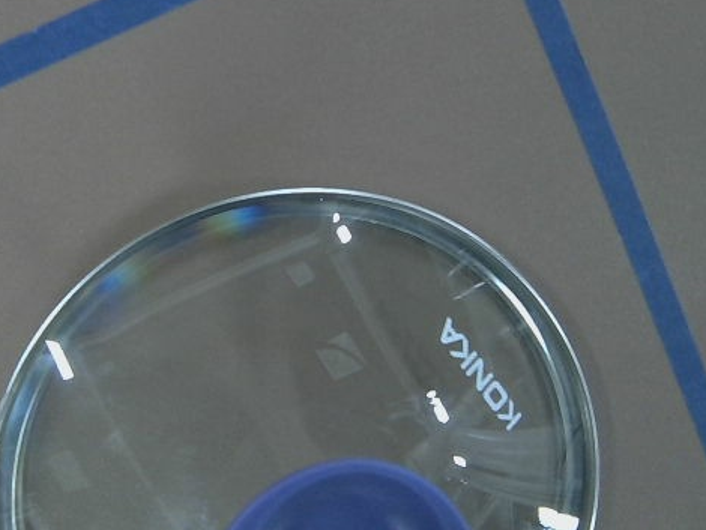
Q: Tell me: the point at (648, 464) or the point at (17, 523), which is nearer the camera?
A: the point at (17, 523)
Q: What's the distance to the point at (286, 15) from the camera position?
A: 19.2 cm
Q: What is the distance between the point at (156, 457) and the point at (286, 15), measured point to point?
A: 13.2 cm
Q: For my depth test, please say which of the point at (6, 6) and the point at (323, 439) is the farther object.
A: the point at (323, 439)
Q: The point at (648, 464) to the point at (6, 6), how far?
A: 23.9 cm
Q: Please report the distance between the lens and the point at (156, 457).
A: 20.3 cm
